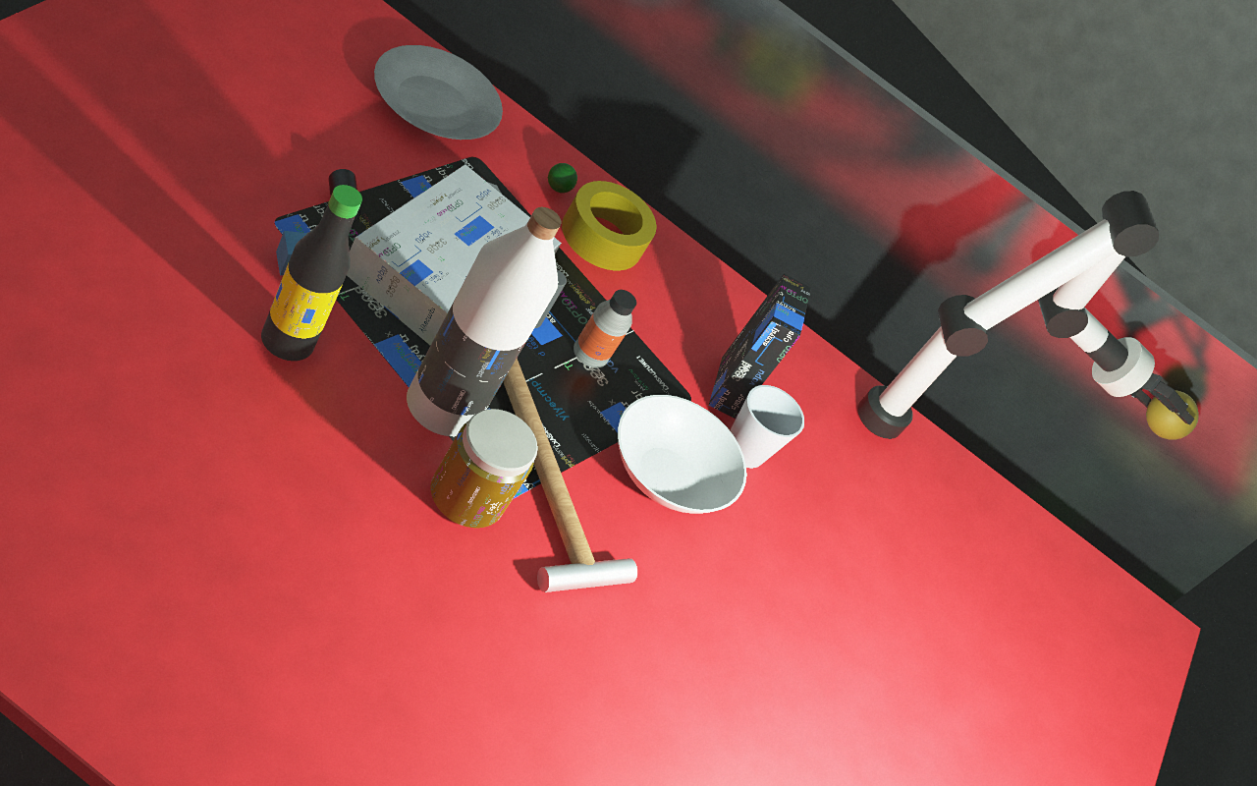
Q: Compared with the bottle at (486, 325), is the spot at (1237, 419) farther from the camera? (yes/no)
A: yes
Q: Between the hammer at (563, 508) and the bottle at (486, 325), what's the distance? Roughly is fine.
A: 0.2 m
Q: Say which is nearer to the lens: the spot at (891, 438) or the spot at (547, 497).
A: the spot at (547, 497)
